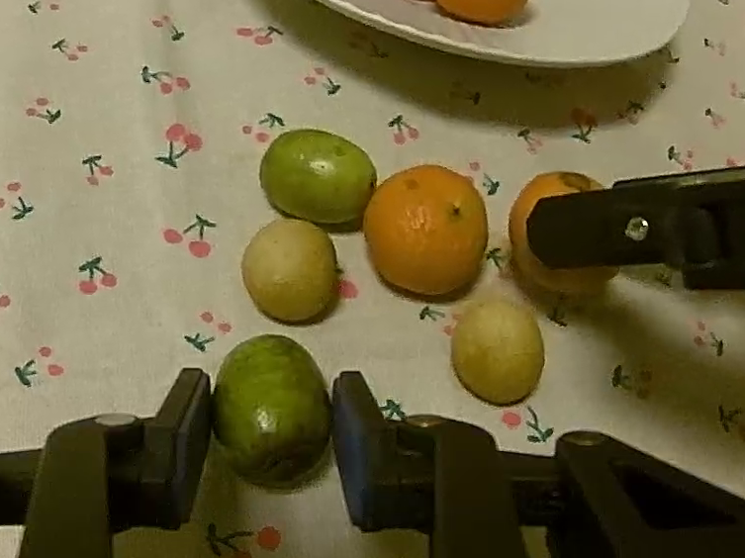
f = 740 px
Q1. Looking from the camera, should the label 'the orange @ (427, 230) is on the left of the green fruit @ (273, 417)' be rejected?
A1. yes

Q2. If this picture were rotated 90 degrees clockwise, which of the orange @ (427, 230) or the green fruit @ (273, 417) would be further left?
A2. the green fruit

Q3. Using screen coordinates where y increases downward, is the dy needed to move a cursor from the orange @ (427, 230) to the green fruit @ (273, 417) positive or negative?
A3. positive

